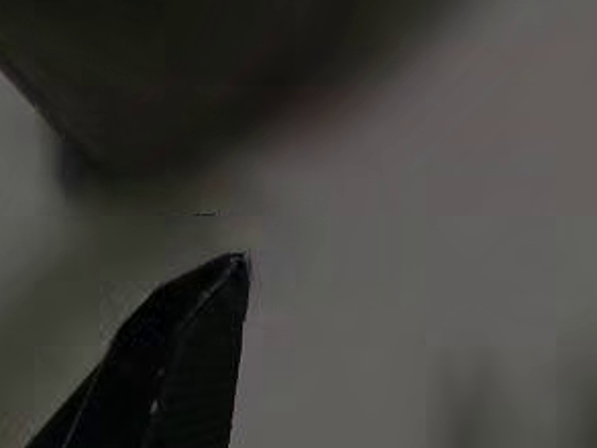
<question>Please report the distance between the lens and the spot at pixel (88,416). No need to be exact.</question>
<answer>Around 8 centimeters.</answer>
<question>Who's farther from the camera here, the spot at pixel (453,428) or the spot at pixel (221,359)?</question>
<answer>That would be the spot at pixel (453,428).</answer>
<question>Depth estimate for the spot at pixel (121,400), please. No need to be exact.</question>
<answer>I'd say 8 centimeters.</answer>
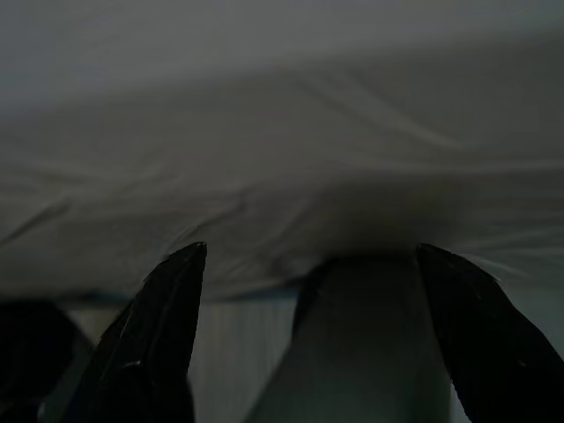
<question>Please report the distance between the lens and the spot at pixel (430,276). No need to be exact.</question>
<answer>Around 10 centimeters.</answer>
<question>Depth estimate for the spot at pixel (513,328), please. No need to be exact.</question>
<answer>I'd say 7 centimeters.</answer>
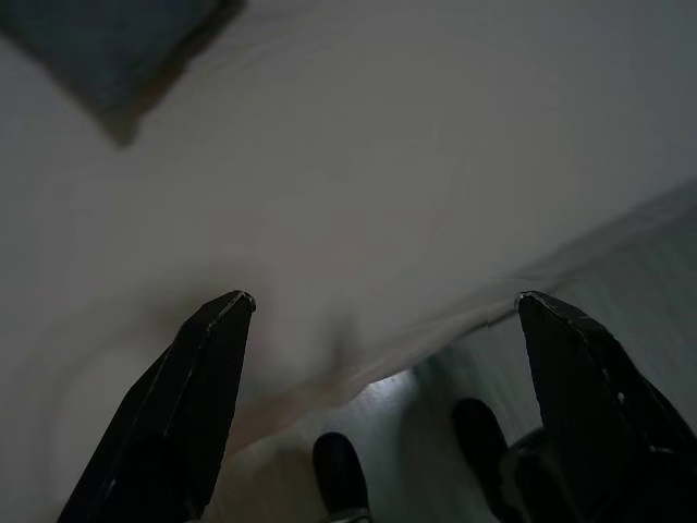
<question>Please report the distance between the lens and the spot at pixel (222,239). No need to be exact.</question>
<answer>Around 28 centimeters.</answer>
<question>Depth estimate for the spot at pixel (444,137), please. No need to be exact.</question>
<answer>I'd say 32 centimeters.</answer>
